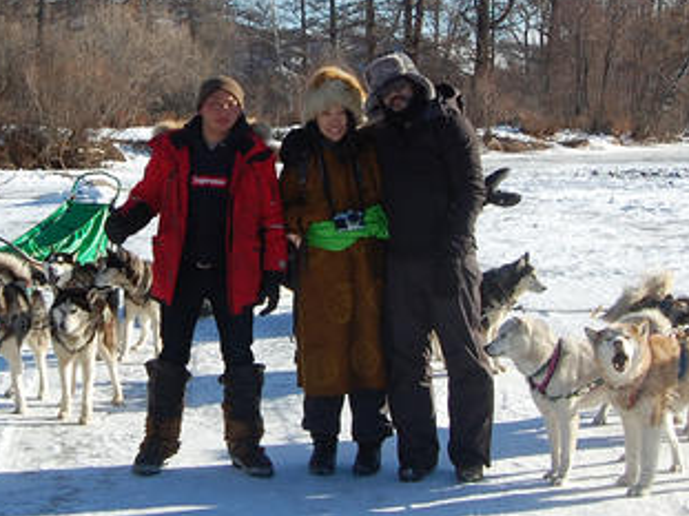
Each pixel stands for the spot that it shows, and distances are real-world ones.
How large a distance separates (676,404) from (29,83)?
24894mm

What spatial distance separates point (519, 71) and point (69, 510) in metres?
46.6

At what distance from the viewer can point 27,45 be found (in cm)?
3152

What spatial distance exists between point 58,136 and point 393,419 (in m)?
24.0

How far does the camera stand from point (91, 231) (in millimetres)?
10540

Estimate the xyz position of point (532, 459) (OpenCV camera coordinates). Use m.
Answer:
(0.91, 1.00, 5.63)

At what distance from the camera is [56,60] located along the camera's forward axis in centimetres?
2890

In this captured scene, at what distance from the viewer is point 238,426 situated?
513 cm

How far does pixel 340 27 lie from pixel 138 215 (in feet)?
137

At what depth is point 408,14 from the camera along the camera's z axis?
41642 millimetres

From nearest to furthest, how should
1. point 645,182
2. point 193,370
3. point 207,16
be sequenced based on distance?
point 193,370, point 645,182, point 207,16

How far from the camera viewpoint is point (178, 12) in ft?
147

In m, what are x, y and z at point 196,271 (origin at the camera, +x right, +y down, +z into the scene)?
(-0.69, 0.06, 5.03)

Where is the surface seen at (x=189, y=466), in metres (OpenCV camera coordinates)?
(-0.76, 1.02, 5.33)

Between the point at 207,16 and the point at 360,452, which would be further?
the point at 207,16

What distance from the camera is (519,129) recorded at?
40071mm

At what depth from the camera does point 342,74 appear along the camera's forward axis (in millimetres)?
4845

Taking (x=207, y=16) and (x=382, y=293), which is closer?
(x=382, y=293)

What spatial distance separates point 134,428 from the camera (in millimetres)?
6091

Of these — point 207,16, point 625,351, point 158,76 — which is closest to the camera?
point 625,351

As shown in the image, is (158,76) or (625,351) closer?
(625,351)

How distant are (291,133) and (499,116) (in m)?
36.5

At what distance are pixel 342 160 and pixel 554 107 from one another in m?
41.8
